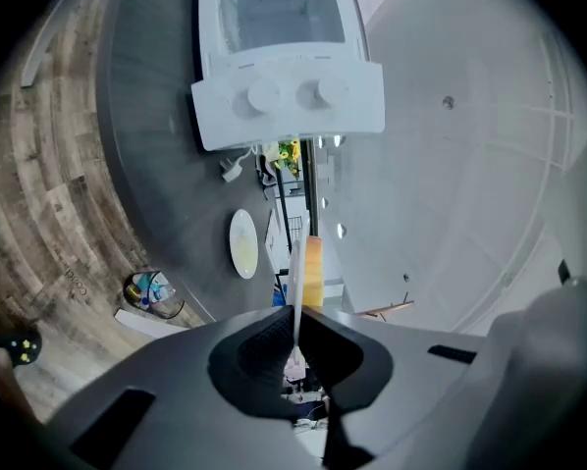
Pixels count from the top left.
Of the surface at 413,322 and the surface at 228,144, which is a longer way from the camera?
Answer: The surface at 413,322
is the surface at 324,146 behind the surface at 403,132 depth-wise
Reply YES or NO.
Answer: YES
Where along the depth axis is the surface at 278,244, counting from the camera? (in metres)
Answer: Approx. 0.75m
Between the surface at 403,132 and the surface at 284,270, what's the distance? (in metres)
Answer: Approx. 3.74m
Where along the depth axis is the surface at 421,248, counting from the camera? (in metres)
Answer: Approx. 2.71m
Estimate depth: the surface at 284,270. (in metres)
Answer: Approx. 1.41m
